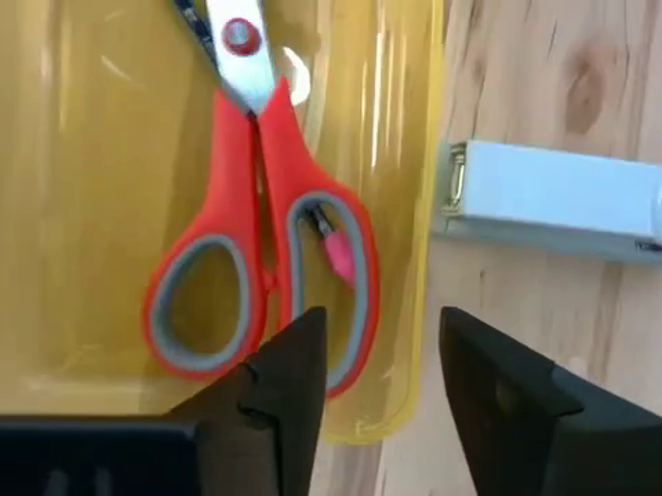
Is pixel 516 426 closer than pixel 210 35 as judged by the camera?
Yes

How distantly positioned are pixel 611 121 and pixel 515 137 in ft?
0.157

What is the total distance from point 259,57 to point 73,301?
101 mm

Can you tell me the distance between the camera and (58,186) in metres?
0.152

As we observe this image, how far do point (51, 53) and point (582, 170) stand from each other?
0.177 meters

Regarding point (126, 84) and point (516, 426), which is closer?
point (516, 426)

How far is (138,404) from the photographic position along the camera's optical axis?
153 millimetres

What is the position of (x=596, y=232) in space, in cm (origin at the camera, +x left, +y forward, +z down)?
(-8.9, 14.4, -0.5)

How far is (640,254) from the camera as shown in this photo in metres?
0.183

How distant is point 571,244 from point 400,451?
106 mm

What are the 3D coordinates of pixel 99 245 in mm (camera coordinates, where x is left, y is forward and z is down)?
(78, 154, -1)

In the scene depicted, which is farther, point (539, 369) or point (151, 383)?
point (151, 383)

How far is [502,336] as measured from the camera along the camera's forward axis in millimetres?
86

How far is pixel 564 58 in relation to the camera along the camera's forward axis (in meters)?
0.176

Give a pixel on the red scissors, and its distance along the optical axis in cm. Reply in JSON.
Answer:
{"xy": [258, 234], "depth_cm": 13.9}

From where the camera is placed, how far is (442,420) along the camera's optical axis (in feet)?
0.572

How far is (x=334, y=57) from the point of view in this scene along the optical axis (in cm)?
16.0

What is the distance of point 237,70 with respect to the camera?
0.137 m
